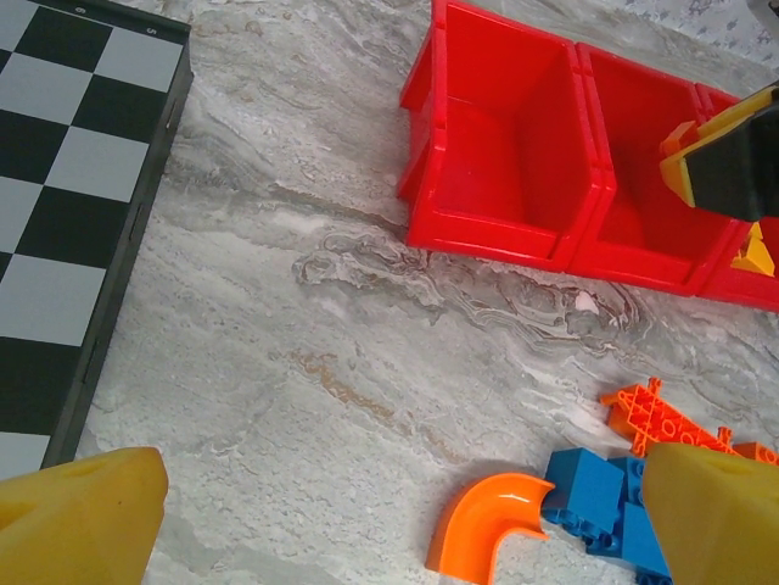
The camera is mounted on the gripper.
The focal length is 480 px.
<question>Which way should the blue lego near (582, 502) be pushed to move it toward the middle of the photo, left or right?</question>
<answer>Left</answer>
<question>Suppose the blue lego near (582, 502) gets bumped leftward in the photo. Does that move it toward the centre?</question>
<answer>Yes</answer>
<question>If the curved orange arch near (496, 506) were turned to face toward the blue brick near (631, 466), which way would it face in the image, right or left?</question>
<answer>Right</answer>
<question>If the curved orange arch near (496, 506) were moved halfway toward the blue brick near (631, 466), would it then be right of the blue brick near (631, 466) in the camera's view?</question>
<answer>No</answer>
